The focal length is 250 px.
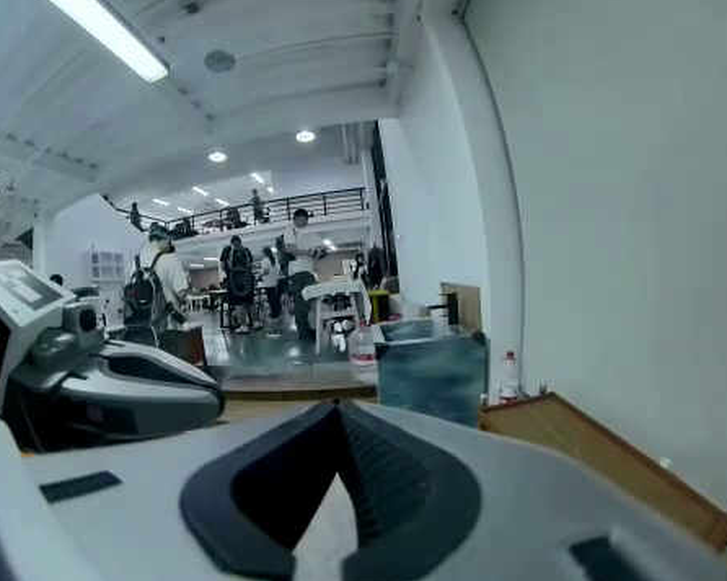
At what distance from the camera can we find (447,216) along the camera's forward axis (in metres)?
1.507

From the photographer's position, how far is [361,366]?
6.953 ft

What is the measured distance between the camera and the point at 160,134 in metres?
1.930

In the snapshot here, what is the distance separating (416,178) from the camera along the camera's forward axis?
2.075 m

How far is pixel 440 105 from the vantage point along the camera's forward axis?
4.040ft

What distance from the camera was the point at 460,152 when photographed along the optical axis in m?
1.148

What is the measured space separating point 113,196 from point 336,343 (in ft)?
22.253

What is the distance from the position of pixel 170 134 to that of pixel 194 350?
2.501m

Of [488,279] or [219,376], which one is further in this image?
[219,376]

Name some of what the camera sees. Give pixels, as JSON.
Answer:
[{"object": "tube light", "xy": [90, 13]}]

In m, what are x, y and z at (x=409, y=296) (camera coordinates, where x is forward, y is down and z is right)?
(3.037, 0.072, 0.580)

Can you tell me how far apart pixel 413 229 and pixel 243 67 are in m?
2.201

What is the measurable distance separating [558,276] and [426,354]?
0.646 metres

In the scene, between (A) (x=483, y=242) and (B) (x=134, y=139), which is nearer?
(A) (x=483, y=242)

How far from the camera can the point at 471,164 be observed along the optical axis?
105.6cm

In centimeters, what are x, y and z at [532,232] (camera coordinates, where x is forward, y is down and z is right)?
(96.8, -24.5, 75.1)

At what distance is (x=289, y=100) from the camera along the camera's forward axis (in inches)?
81.17

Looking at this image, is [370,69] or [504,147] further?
[370,69]
